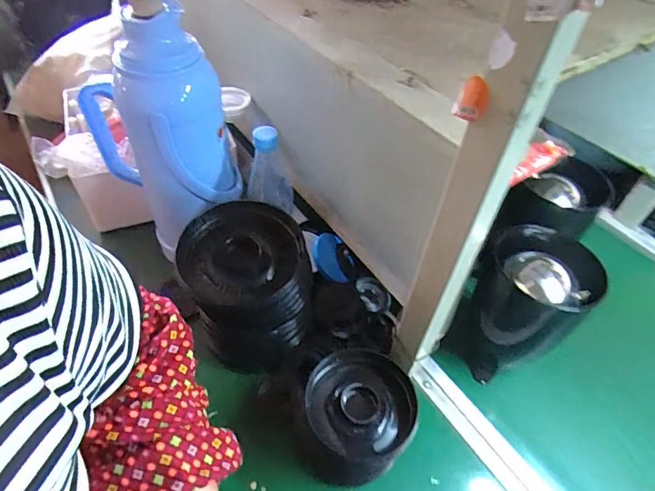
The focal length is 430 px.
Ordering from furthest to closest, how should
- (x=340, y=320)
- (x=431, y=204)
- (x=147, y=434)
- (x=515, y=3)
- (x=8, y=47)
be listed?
(x=8, y=47)
(x=340, y=320)
(x=431, y=204)
(x=147, y=434)
(x=515, y=3)

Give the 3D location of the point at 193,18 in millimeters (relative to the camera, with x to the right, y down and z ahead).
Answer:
(-251, -425, 810)

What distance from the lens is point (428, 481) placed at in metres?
0.490

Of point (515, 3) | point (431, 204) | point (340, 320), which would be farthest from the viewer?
point (340, 320)

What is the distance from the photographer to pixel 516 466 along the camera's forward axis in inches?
20.47

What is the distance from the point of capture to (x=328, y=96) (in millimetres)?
594

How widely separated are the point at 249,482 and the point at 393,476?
6.55 inches

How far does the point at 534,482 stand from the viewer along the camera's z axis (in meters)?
0.510

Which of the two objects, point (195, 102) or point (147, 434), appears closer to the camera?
point (147, 434)

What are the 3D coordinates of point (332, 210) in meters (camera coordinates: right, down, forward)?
(0.009, -0.057, 0.691)

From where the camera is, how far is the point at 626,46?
545 mm

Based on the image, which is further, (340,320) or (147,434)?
(340,320)

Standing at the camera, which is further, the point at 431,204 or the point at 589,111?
the point at 589,111

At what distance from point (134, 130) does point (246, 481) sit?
0.436 metres

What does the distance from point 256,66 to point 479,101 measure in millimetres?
513

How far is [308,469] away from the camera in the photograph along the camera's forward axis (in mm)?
484

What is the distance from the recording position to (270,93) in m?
0.765

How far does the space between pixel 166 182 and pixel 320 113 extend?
9.82 inches

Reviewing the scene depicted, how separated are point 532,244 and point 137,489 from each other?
1.625 feet

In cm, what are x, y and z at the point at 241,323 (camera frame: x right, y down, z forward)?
(-10.3, 9.4, 51.2)

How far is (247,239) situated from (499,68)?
12.63 inches

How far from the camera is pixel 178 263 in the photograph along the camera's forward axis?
0.477m

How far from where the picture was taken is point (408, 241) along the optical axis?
21.09 inches
